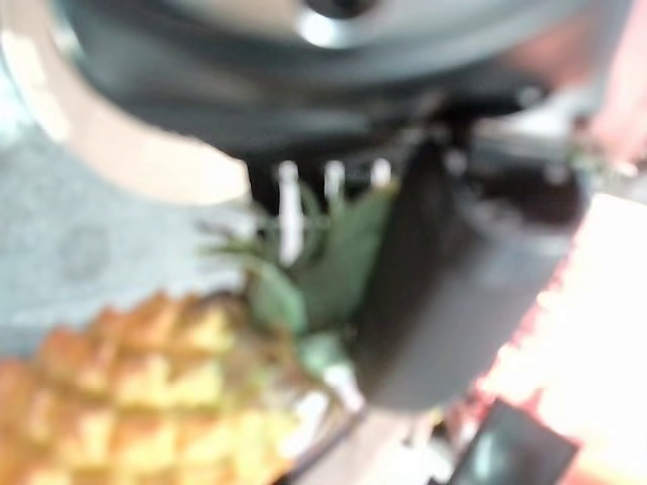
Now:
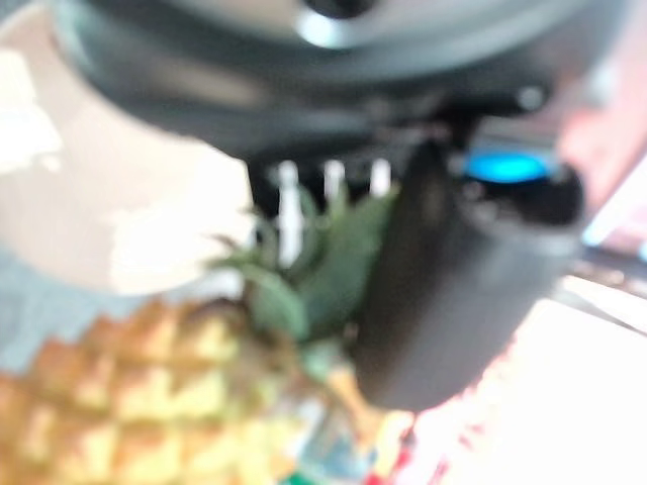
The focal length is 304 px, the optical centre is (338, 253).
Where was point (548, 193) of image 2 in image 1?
on the gripper
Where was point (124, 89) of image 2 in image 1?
on the gripper
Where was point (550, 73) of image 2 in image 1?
on the gripper
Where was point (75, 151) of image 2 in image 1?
hidden
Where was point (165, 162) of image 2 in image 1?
hidden
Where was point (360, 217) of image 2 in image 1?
moved
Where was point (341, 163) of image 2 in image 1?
on the gripper
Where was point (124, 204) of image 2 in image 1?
hidden
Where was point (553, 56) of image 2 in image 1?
on the gripper
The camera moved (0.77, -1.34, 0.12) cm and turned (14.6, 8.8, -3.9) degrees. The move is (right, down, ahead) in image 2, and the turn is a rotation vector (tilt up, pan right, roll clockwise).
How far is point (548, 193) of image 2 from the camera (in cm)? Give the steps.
Same point in image 1: it moves with the camera, so can't triangulate
Estimated depth ≈ 5.2 cm
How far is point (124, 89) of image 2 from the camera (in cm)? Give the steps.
Same point in image 1: it moves with the camera, so can't triangulate
Estimated depth ≈ 5.0 cm
